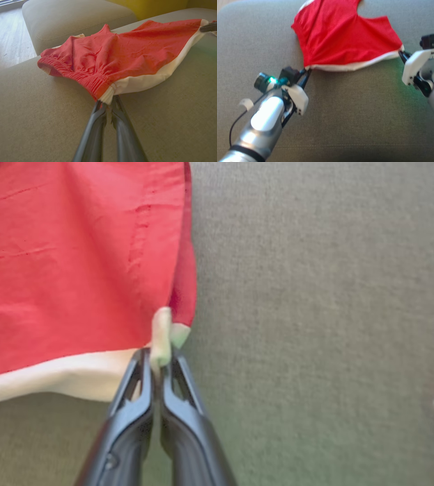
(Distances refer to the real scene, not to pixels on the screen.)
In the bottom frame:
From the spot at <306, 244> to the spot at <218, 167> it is 82 millimeters.
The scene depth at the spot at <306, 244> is 190 millimeters.
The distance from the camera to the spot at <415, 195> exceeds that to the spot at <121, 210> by 43 millimeters.
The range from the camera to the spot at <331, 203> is 207 millimeters.
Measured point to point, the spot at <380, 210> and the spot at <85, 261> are 159 millimeters apart.
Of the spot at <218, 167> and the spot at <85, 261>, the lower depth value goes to the spot at <85, 261>.
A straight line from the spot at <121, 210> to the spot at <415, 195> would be 162 millimeters long.
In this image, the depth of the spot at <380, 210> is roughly 204 millimeters.
